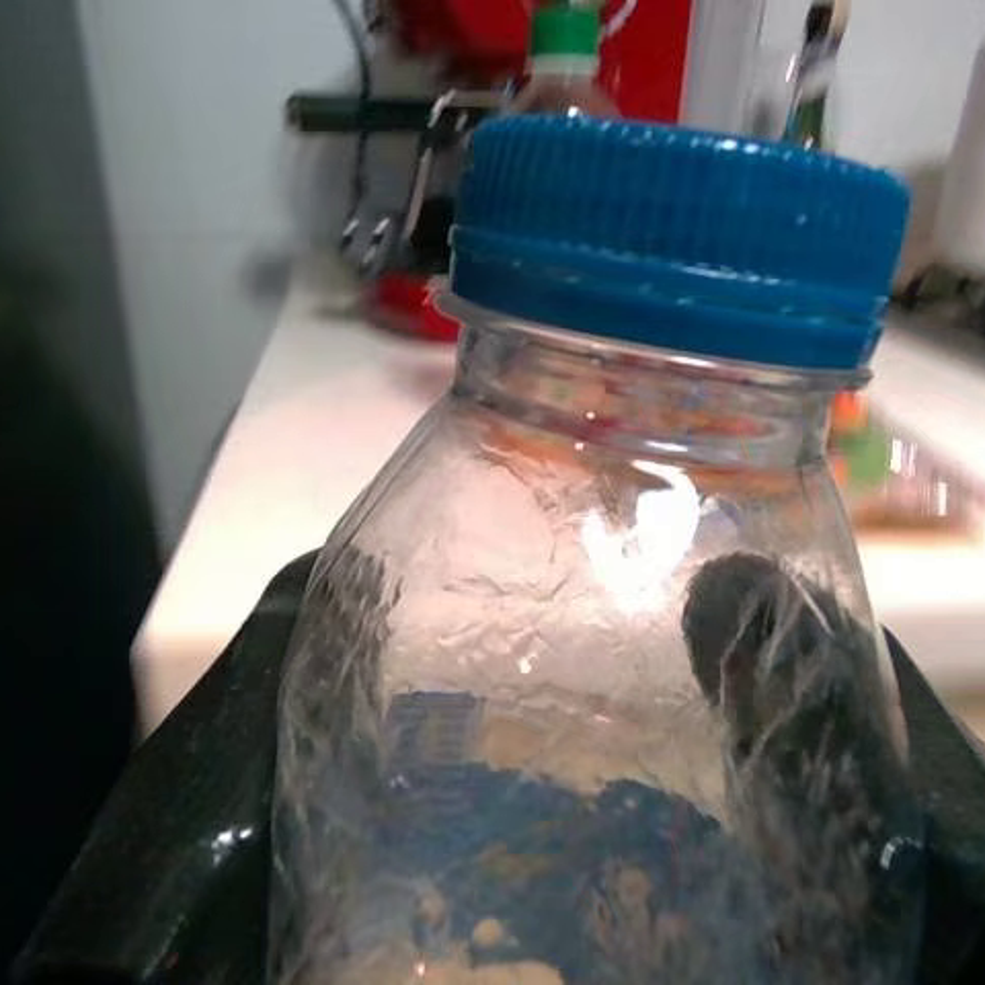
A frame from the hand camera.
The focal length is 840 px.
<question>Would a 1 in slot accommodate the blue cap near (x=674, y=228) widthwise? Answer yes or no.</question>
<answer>Yes</answer>
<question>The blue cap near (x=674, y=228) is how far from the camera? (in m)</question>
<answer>Roughly 0.059 m from the viewpoint.</answer>
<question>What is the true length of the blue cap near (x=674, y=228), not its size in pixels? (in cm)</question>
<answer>That's around 3.4 cm.</answer>
